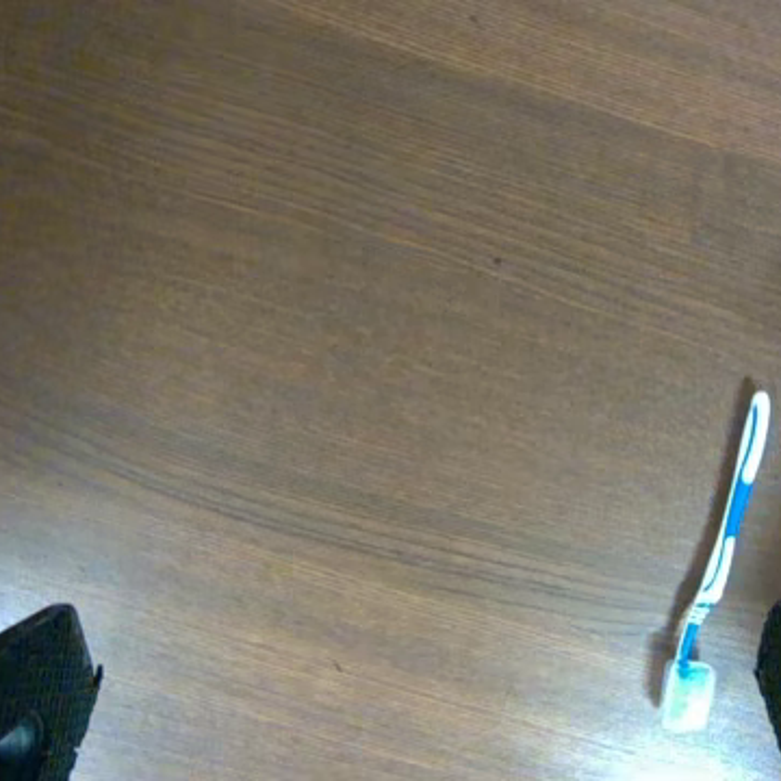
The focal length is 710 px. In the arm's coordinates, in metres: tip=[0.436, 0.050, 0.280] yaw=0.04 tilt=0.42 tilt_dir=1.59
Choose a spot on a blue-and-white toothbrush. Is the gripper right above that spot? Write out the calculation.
Blue-and-white toothbrush: at (688, 680)
Where the gripper would land: (426, 434)
Error right in the picture ≈ 0.146 m
Error up in the picture ≈ -0.134 m
Picture right, in the arm's axes = (cos(yaw), sin(yaw)) = (cos(0.04), sin(0.04)) = (0.999, 0.040)
Picture up, in the arm's axes = (-sin(yaw), cos(yaw)) = (-0.040, 0.999)
Move = error right · picture right + error up · picture up = 0.146 · (0.999, 0.040) + (-0.134) · (-0.040, 0.999) = (0.151, -0.128) m
New position = tip + move = (0.436, 0.050) + (0.151, -0.128) = (0.587, -0.078) m
Length of the move = √(0.151² + (-0.128)²) = 0.198 m
Lined up (within 0.02 m)? 0.198 ≥ 0.02, so no
